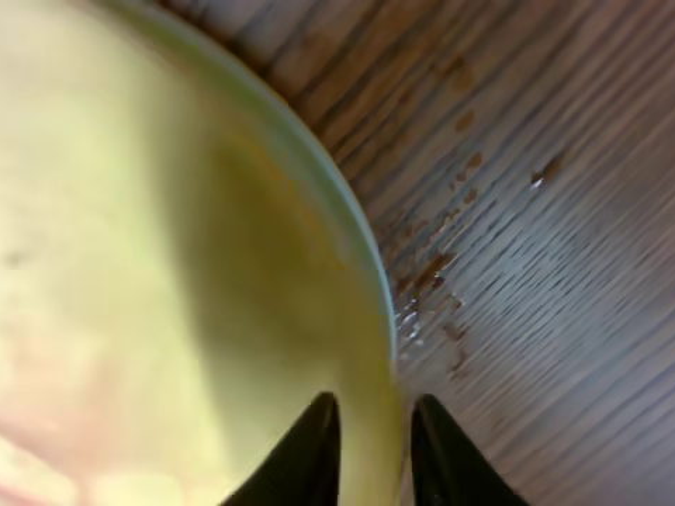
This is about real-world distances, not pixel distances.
point (x=242, y=294)–point (x=117, y=387) distance: 5.0 cm.
line length point (x=613, y=255) to point (x=201, y=153): 12.4 cm.
estimated depth of point (x=242, y=294): 13.0 cm.
point (x=86, y=165) z distance from camera: 11.4 cm.
distance camera to point (x=117, y=387): 14.2 cm.
line length point (x=433, y=458) to point (x=646, y=86): 11.0 cm.
camera range to point (x=201, y=153): 11.4 cm.
farther item, point (x=646, y=86) vs point (x=433, y=458): Point (x=646, y=86).
